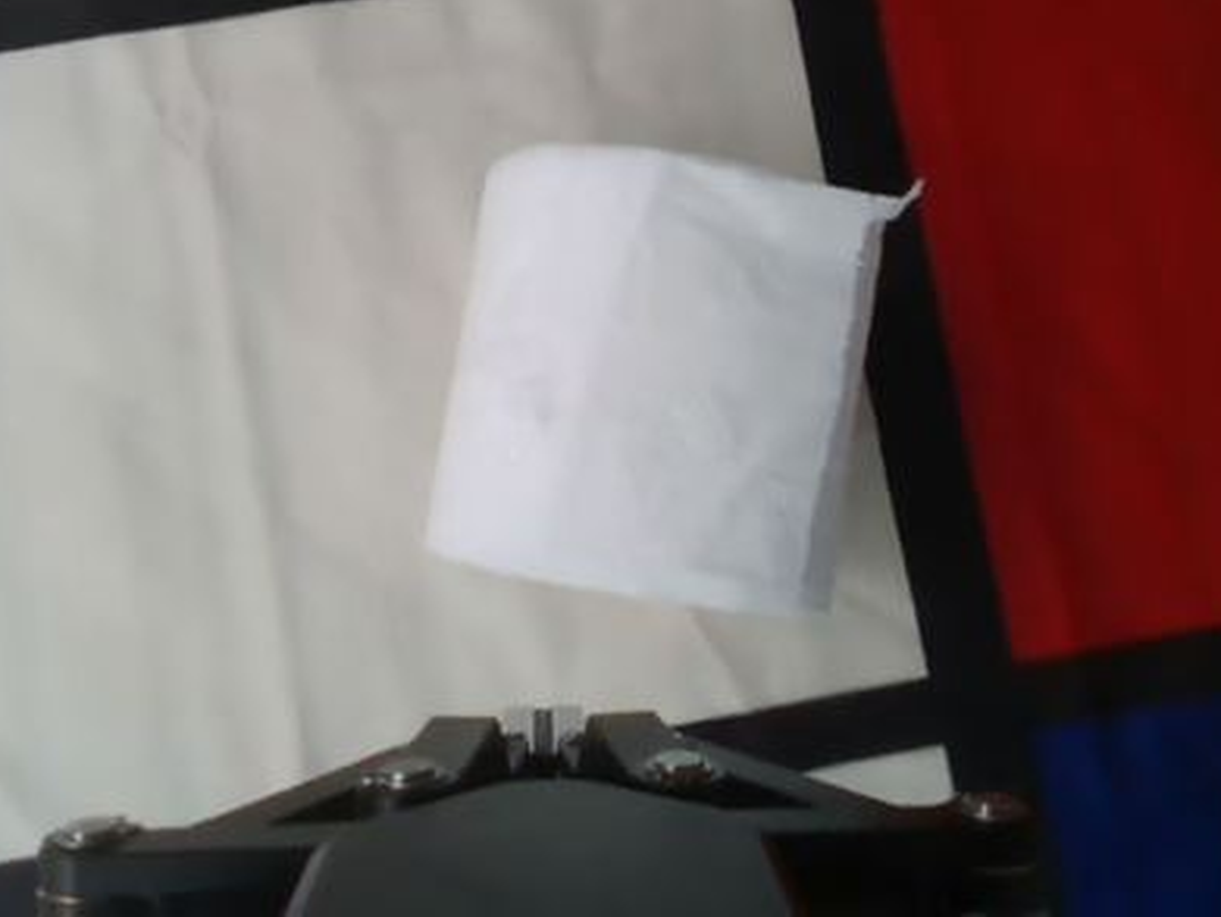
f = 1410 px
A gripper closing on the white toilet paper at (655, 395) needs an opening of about 0.10 m.
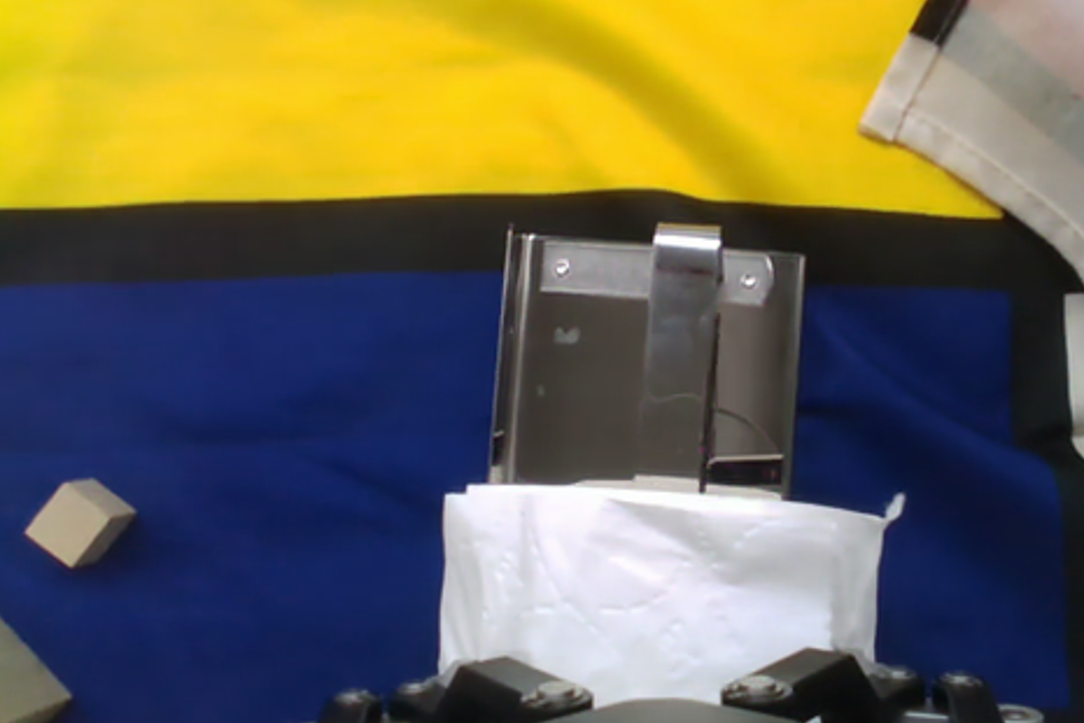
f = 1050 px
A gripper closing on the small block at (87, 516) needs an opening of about 0.02 m.
